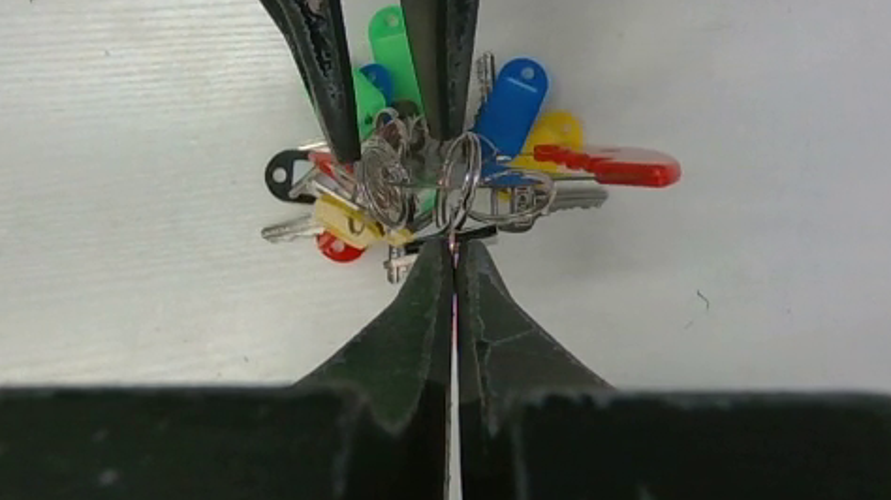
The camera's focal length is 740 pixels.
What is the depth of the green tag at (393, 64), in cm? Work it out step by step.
Real span ~ 3.9 cm
Opposite edges: (382, 10), (401, 98)
Span in pixels = sqrt((401 - 382)**2 + (98 - 10)**2) = 90 px
Depth = focal length * real span / span in pixels = 740 * 3.9 / 90 = 32.1 cm
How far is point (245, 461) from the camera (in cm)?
3.2
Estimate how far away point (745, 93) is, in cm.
33.3
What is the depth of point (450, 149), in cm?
16.5
